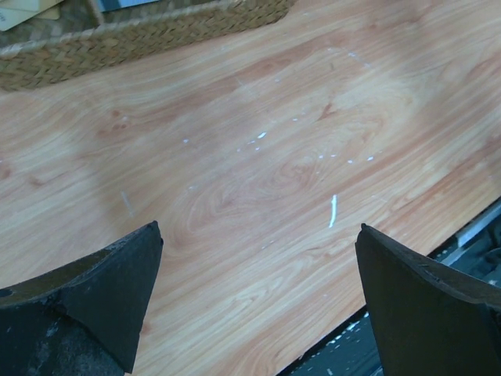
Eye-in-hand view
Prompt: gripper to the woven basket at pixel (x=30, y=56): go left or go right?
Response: left

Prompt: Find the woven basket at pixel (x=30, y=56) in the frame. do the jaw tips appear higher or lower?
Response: lower

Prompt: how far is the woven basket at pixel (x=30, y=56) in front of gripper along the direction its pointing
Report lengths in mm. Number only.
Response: 110

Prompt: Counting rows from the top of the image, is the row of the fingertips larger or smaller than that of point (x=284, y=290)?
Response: smaller

